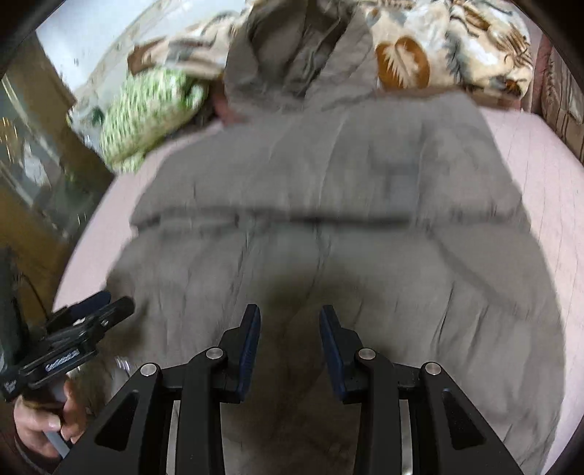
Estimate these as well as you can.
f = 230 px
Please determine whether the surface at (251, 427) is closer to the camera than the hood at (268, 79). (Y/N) Y.
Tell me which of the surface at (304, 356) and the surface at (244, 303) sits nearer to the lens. The surface at (304, 356).
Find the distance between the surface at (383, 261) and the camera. 15 cm.
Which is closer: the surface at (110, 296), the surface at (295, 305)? The surface at (295, 305).
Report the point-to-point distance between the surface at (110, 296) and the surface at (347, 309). 26 cm.
